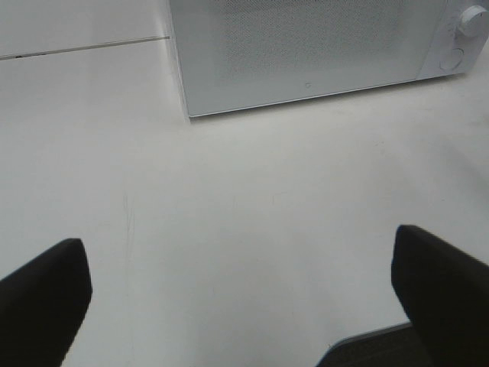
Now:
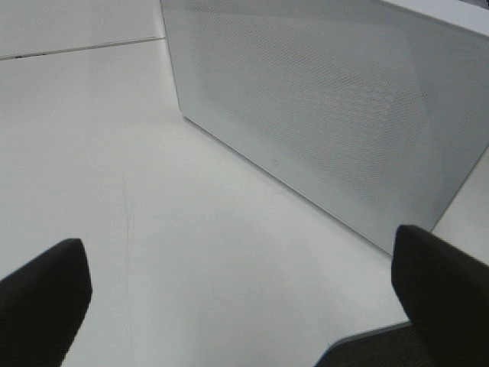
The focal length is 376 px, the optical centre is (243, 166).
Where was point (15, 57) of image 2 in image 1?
[15, 57]
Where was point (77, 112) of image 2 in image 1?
[78, 111]
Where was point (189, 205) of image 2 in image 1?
[189, 205]
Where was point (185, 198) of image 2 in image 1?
[185, 198]
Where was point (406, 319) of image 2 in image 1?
[407, 320]
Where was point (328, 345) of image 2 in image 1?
[329, 346]
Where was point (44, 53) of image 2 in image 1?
[45, 53]
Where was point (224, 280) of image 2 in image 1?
[224, 281]
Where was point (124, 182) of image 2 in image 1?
[124, 182]
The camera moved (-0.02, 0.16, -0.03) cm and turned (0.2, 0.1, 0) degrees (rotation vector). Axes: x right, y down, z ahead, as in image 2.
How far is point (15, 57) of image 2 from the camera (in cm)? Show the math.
In image 1: (15, 57)
Lens distortion: small
With the camera's turn undone = (15, 57) rotated by (-0.2, -0.1, 0) degrees = (14, 58)
Shift in x = 14 − 15 = -1 px, too small to triangulate
Estimated depth ≈ 66.0 cm
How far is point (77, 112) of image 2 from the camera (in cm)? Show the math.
In image 1: (78, 111)
Lens distortion: small
With the camera's turn undone = (78, 111) rotated by (-0.2, -0.1, 0) degrees = (77, 112)
Shift in x = 77 − 77 = 0 px, too small to triangulate
Estimated depth ≈ 55.9 cm
